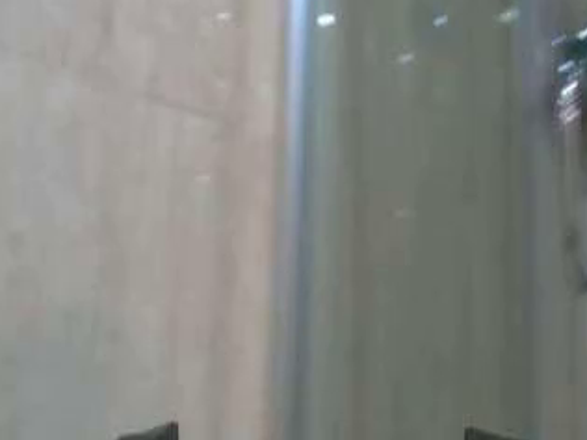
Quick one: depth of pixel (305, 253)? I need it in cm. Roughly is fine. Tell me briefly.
Somewhere near 82 cm.
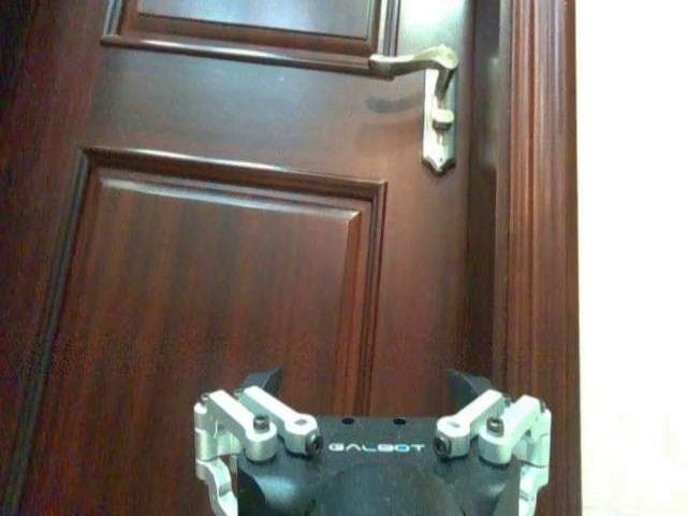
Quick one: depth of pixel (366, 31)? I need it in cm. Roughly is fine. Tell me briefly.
Somewhere near 50 cm.
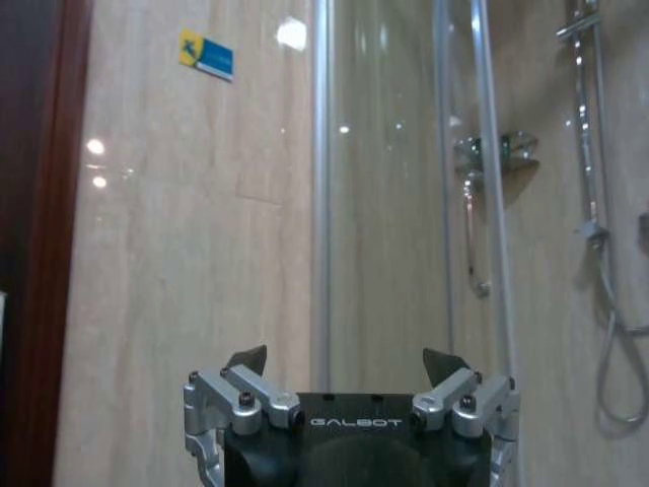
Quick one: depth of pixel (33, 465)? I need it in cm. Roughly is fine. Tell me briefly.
Somewhere near 50 cm.
